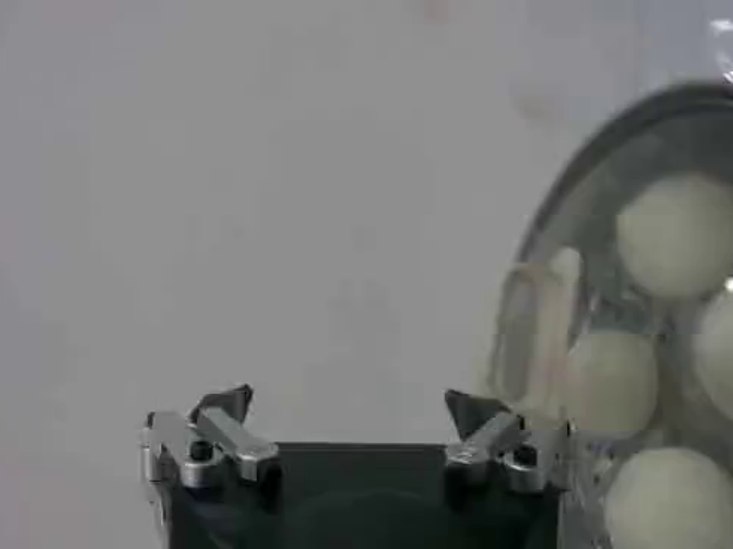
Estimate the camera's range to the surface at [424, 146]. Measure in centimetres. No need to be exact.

63 cm

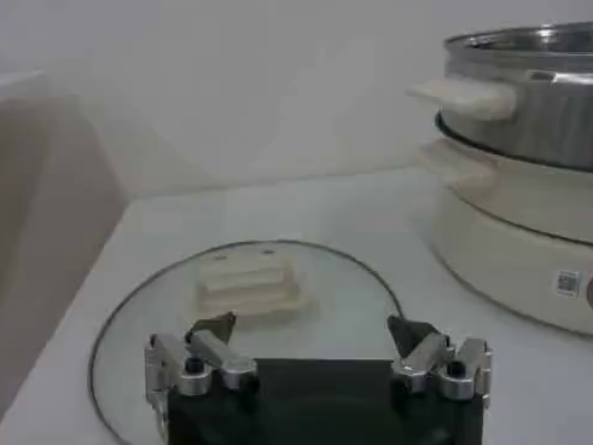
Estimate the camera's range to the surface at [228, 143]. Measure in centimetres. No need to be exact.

64 cm

